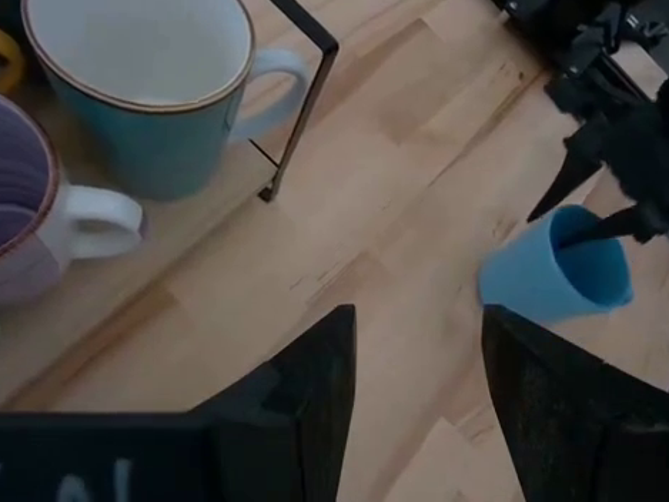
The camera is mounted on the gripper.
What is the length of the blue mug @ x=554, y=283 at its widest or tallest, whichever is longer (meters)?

0.119

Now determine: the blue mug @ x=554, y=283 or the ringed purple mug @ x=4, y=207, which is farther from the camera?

blue mug

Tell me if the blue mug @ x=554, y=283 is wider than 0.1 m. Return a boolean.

false

